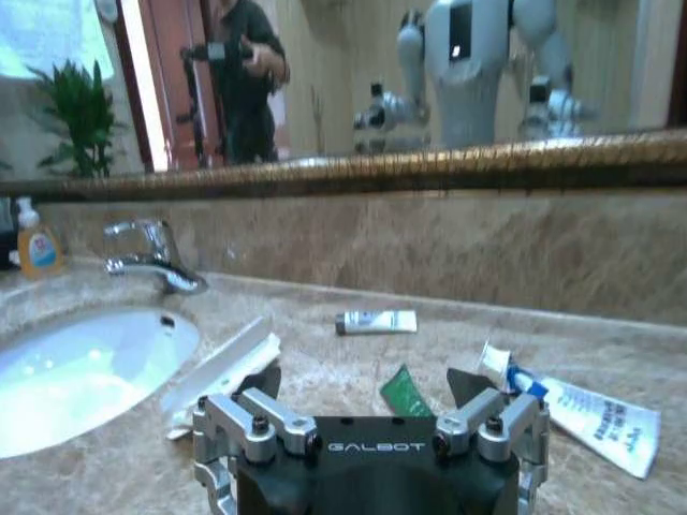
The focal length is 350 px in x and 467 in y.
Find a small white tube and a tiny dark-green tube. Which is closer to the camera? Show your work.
Small white tube: pixel (375, 321), depth ≈ 49.8 cm
Tiny dark-green tube: pixel (406, 391), depth ≈ 36.4 cm
Depths: 36.4 < 49.8
Closer: tiny dark-green tube
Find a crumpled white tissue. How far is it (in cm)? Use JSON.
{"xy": [222, 371], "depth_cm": 42.0}
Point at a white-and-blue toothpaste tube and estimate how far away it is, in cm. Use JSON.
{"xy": [581, 406], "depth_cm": 32.2}
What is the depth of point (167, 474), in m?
0.337
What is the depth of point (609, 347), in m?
0.400
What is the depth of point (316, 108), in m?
2.141
